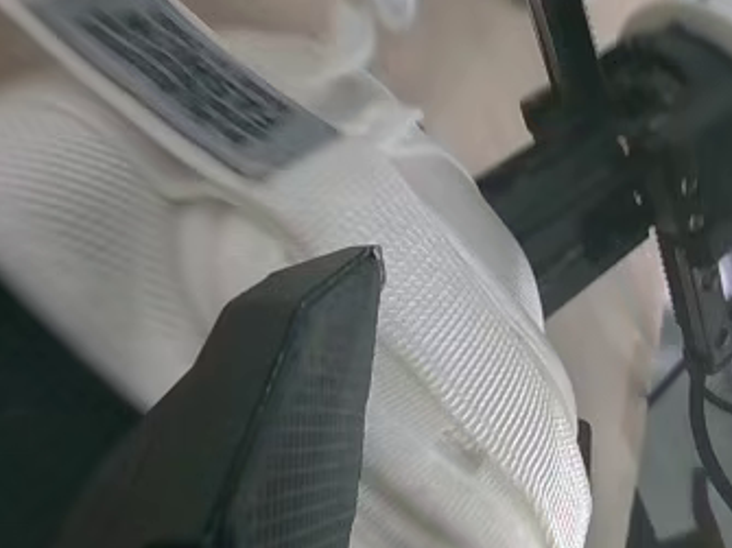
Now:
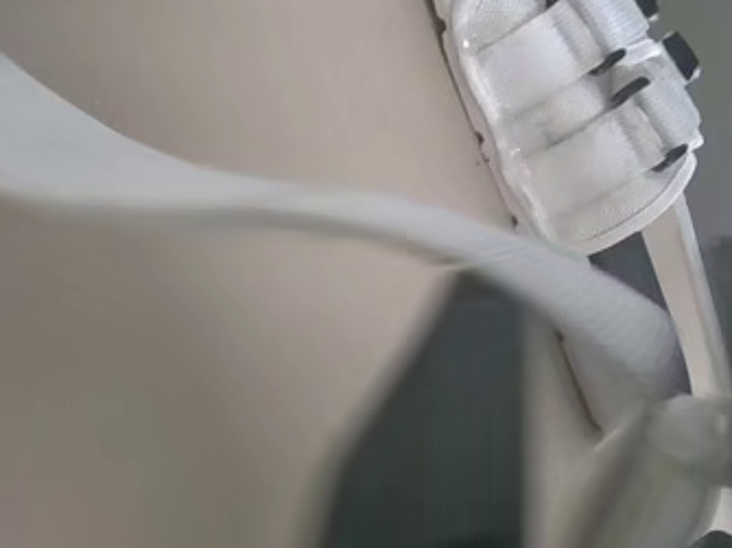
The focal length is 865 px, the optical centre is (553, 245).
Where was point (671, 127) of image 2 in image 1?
out of view
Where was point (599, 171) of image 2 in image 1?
out of view
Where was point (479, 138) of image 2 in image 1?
out of view
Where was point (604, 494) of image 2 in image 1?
moved
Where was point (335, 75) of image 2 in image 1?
out of view
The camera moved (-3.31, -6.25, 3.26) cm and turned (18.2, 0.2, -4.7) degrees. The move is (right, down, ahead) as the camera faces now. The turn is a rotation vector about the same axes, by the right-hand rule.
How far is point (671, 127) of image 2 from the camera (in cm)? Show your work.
Same point in image 1: out of view, so can't triangulate
Depth by eye: about 32.1 cm
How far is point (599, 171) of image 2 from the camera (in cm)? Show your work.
Same point in image 1: out of view, so can't triangulate
Depth by eye: about 31.9 cm
